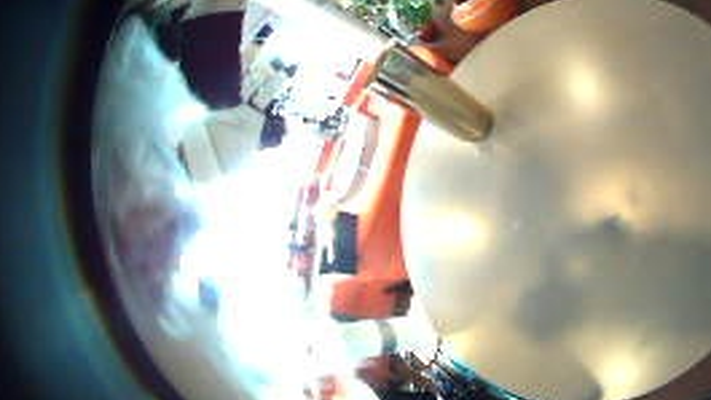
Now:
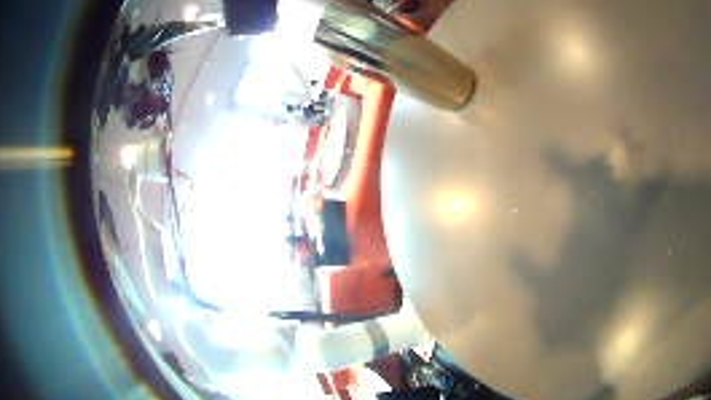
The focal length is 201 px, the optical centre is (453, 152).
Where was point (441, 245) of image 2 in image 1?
[455, 252]
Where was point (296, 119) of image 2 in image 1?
[311, 131]
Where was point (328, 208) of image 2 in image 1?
[342, 219]
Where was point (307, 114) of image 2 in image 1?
[321, 127]
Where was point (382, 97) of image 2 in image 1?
[403, 122]
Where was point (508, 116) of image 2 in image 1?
[517, 151]
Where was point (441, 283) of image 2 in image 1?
[452, 284]
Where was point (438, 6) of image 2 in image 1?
[458, 41]
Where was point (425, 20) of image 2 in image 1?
[446, 52]
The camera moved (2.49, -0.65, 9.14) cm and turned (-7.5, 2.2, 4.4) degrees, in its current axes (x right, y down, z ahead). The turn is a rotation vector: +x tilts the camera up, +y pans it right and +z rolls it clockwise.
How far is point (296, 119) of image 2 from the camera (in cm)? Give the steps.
Same point in image 1: (311, 131)
Lens distortion: too large to triangulate
Depth by eye ~ 432.0 cm
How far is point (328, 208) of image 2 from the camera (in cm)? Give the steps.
Same point in image 1: (342, 219)
Lens distortion: too large to triangulate
Depth by eye ~ 98.0 cm
